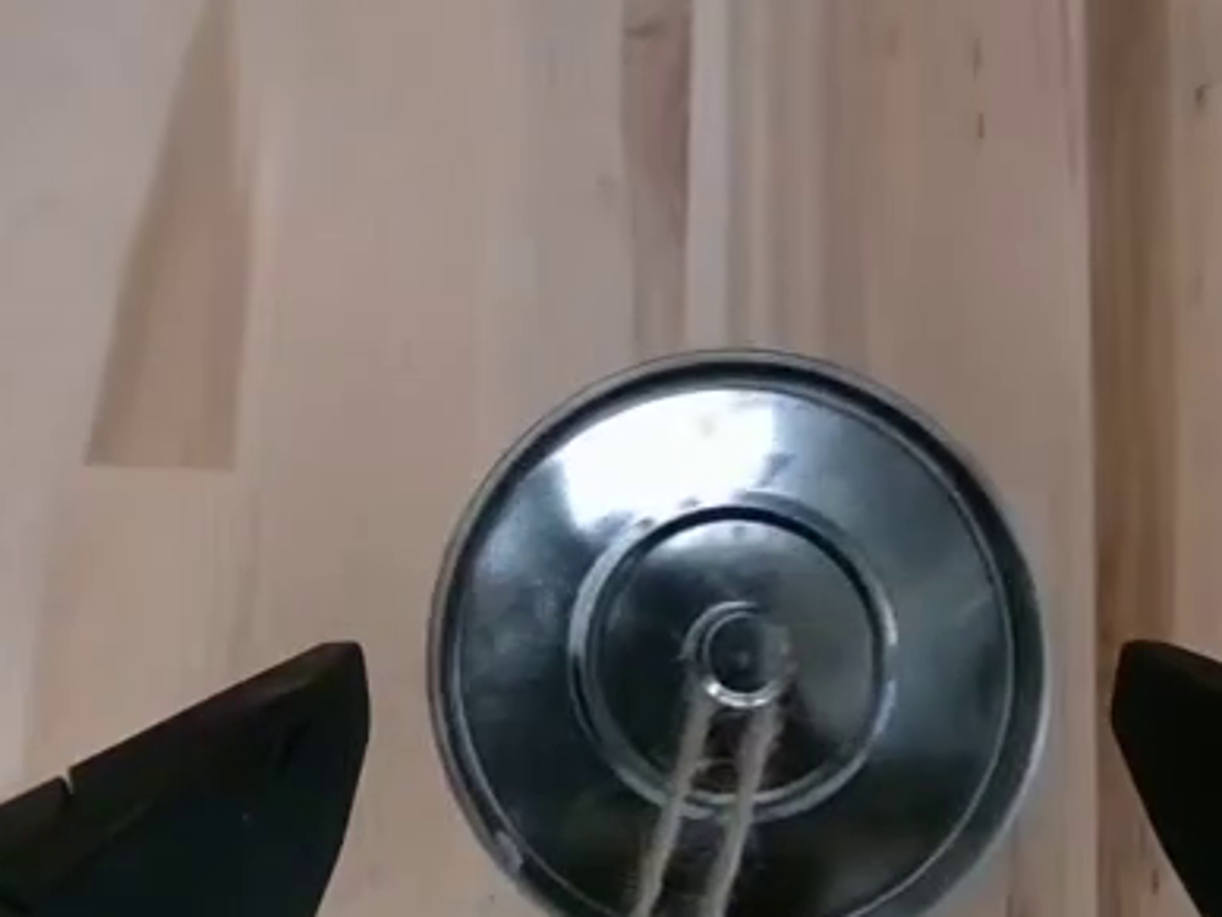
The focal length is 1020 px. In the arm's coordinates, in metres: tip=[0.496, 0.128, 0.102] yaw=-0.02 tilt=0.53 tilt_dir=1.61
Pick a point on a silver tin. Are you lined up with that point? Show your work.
Silver tin: pixel (732, 660)
Spot straight below the gripper: (756, 680)
Offset right in the picture ≈ -0.003 m
Offset up in the picture ≈ 0.002 m
Picture right, in the arm's axes = (cos(yaw), sin(yaw)) = (cos(-0.02), sin(-0.02)) = (1.000, -0.020)
Picture up, in the arm's axes = (-sin(yaw), cos(yaw)) = (0.020, 1.000)
Move = offset right × picture right + offset up × picture up = -0.003 × (1.000, -0.020) + 0.002 × (0.020, 1.000) = (-0.003, 0.002) m
Goal = tip + move = (0.496, 0.128) + (-0.003, 0.002) = (0.493, 0.130) m
Length of the move = √((-0.003)² + 0.002²) = 0.004 m
Lined up (within 0.02 m)? 0.004 < 0.02, so yes
